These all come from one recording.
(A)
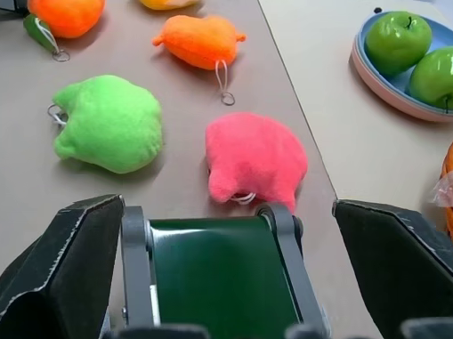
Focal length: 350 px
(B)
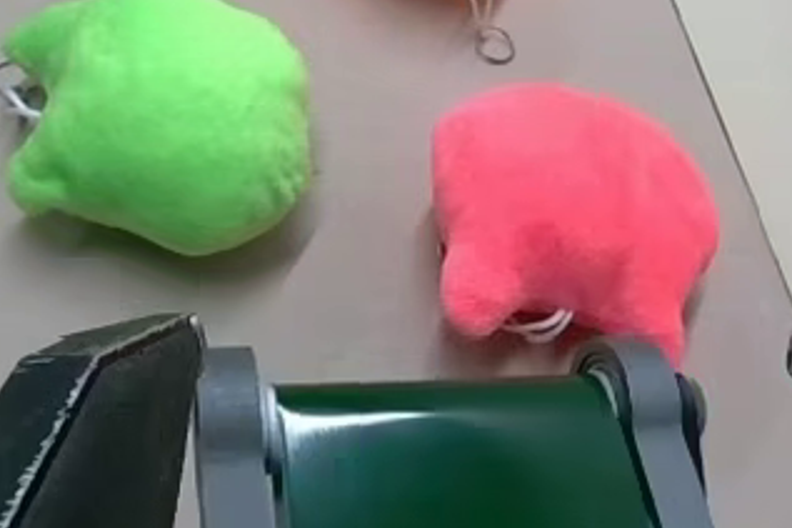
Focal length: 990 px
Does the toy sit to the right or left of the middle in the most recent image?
left
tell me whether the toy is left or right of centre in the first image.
left
